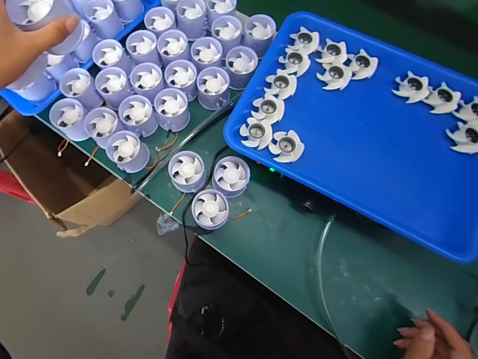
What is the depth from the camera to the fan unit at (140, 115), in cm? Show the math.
Edge pixels: (128, 96), (148, 136)
Physical size across the view ≈ 7.4 cm
Apparent size = √((148 − 128)² + (136 − 96)²) = 45 px
Focal length ≈ 270 px
Depth = focal length × physical size ÷ apparent size = 270 × 7.4 ÷ 45 = 44.4 cm
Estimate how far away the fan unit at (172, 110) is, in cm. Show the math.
Edge pixels: (172, 88), (172, 132)
Physical size across the view ≈ 7.4 cm
Apparent size = 132 − 88 = 44 px
Depth = focal length × physical size ÷ apparent size = 270 × 7.4 ÷ 44 = 45.4 cm
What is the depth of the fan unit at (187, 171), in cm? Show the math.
Edge pixels: (187, 150), (187, 193)
Physical size across the view ≈ 6.6 cm
Apparent size = 193 − 150 = 43 px
Depth = focal length × physical size ÷ apparent size = 270 × 6.6 ÷ 43 = 41.4 cm
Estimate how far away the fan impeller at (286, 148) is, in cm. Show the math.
Edge pixels: (268, 146), (304, 146)
Physical size across the view ≈ 5.1 cm
Apparent size = 304 − 268 = 36 px
Depth = focal length × physical size ÷ apparent size = 270 × 5.1 ÷ 36 = 38.2 cm
